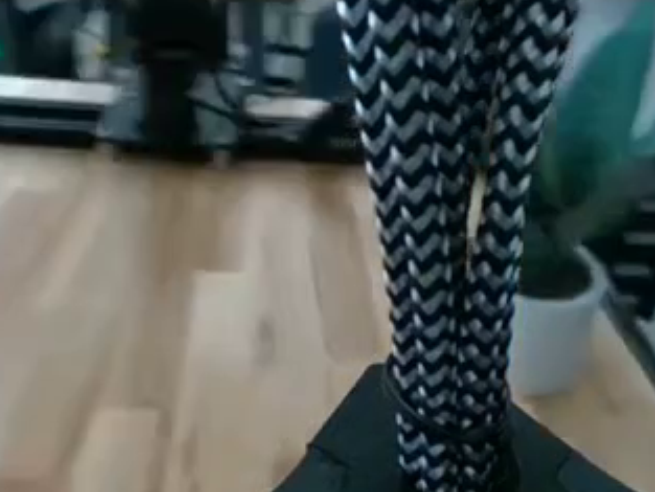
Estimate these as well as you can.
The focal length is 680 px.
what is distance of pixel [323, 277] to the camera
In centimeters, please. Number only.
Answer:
53.0
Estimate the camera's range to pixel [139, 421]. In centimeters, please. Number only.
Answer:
38.9
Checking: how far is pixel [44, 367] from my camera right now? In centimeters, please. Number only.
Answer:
42.1
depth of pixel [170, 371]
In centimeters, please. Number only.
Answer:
42.6
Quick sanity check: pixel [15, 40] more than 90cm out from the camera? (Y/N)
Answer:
Y
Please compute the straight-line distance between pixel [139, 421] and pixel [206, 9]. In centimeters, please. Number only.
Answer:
39.6
